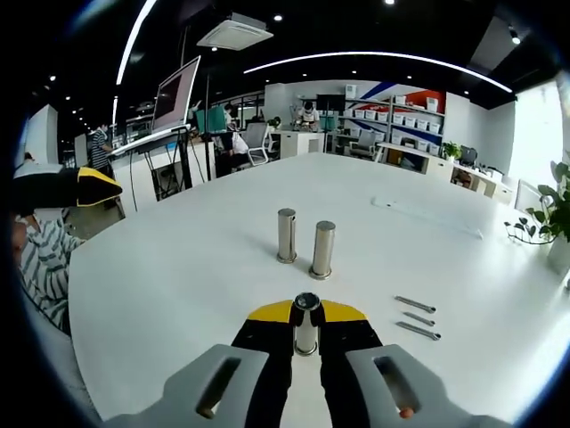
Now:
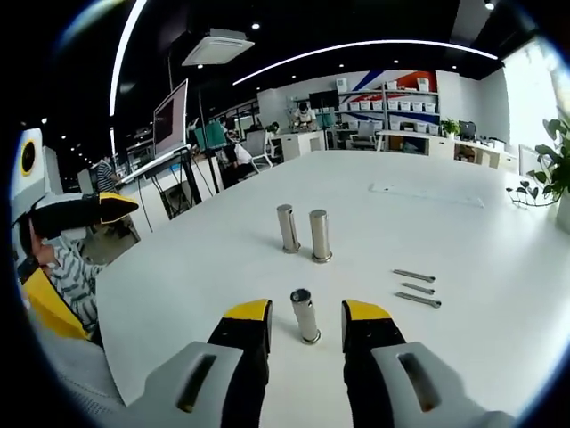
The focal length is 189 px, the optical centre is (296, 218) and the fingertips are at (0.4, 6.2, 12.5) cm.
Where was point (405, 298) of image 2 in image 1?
[406, 328]
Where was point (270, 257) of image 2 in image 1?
[264, 264]
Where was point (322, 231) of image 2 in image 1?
[327, 246]
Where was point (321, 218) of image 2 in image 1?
[329, 232]
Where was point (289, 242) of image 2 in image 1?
[286, 250]
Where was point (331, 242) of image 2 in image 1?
[331, 257]
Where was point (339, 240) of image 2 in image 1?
[341, 255]
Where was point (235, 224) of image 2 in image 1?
[227, 218]
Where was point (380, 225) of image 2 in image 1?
[383, 244]
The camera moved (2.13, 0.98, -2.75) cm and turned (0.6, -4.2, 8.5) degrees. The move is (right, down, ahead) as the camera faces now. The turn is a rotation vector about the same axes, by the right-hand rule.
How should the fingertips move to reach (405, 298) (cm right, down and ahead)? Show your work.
Match in image 1: (406, 328)
Lens distortion: too large to triangulate
Depth by eye ≈ 15.7 cm
Right of the camera ≈ 11.1 cm
Down from the camera ≈ 8.2 cm
From the fingertips = (right, down, depth) − fingertips = (11.1, 8.2, 15.7) − (0.4, 6.2, 12.5) = (10.7, 2.0, 3.2) cm
Would closing now pinch that exact spot? no
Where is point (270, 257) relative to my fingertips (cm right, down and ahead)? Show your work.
Match in image 1: (264, 264)
Lens distortion: small
Corrected for the turn = (264, 264) rotated by (-0.6, 4.2, -8.5) degrees = (285, 269)
Shift in x = 285 − 270 = 15 px
Pixels from centre = 285 − 296 = -11 px
Depth = (focal length × move right − pixels from centre × move ahead) / shift = (189 × 2.13 − (-11) × (-2.75)) / 15 = (402.57 − 30.25) / 15 = 372.32 / 15 = 24.8 cm
Right of the camera ≈ -3.5 cm
Down from the camera ≈ 5.3 cm
From the fingertips = (right, down, depth) − fingertips = (-3.5, 5.3, 24.8) − (0.4, 6.2, 12.5) = (-3.9, -0.9, 12.3) cm
Would closing now pinch that exact spot? no
